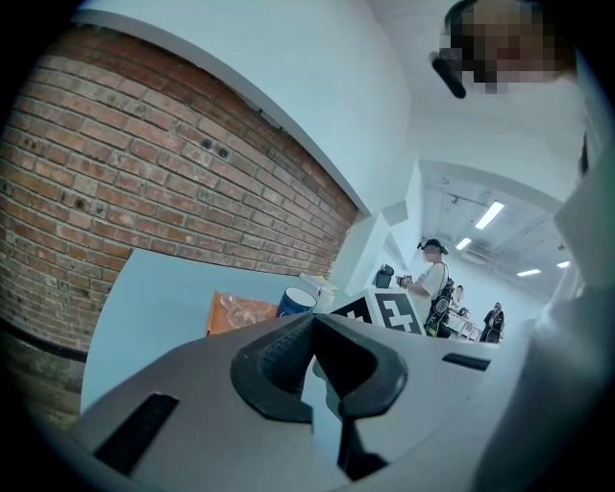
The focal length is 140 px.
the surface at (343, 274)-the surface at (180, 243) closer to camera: surface at (180, 243)
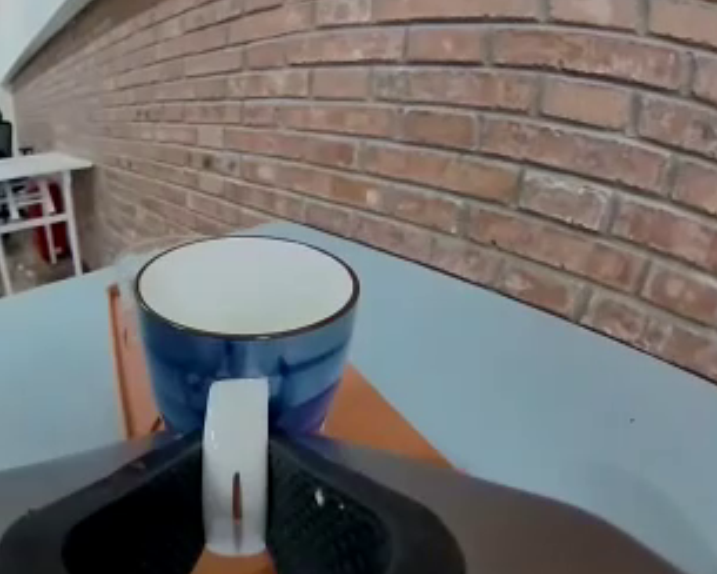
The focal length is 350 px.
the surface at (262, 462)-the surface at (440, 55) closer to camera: surface at (262, 462)
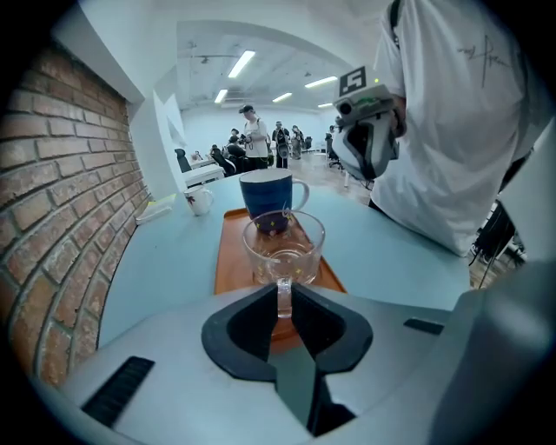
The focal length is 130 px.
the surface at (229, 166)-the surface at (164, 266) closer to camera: surface at (164, 266)
